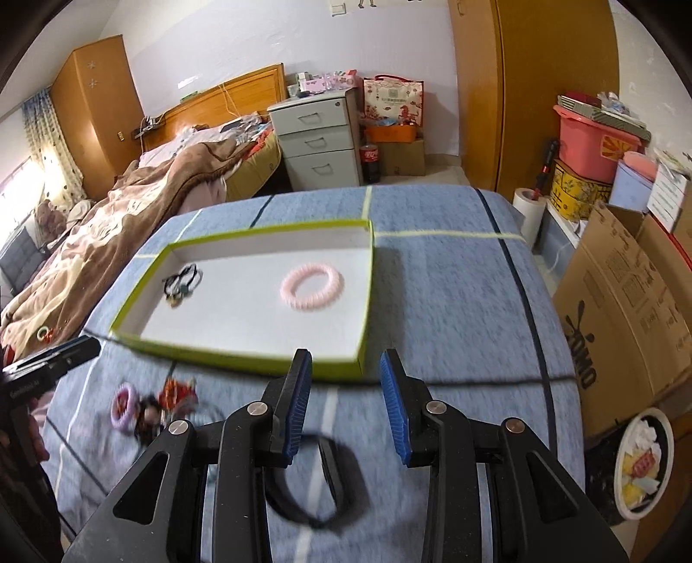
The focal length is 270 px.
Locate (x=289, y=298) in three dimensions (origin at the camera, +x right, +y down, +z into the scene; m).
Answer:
(-0.048, 0.006, 0.231)

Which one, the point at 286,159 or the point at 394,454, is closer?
the point at 394,454

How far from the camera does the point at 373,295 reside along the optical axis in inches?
8.95

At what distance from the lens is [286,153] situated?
1239mm

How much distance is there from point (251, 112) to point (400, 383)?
6.135 feet

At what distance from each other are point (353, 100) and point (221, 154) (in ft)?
2.39

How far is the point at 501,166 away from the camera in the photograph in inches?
30.59

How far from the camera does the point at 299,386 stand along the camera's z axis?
0.09 meters

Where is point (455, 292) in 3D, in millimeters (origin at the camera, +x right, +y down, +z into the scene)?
(95, 1, 214)

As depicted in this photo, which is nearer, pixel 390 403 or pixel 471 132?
pixel 390 403

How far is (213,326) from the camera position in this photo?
0.23 metres

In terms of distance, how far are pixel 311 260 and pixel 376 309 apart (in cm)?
9.4

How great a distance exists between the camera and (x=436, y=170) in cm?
148.7

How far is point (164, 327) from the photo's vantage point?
0.24 m

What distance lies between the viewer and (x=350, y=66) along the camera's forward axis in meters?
1.18

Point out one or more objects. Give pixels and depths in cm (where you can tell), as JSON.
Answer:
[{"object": "green-rimmed white tray", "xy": [242, 355], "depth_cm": 16.8}, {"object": "pink coil ring", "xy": [312, 286]}, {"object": "teal bead", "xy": [184, 290], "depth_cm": 26.8}, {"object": "black band", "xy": [307, 481]}, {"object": "drawer cabinet", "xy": [320, 143], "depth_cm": 118.3}]

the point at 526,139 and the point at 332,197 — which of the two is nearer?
the point at 332,197
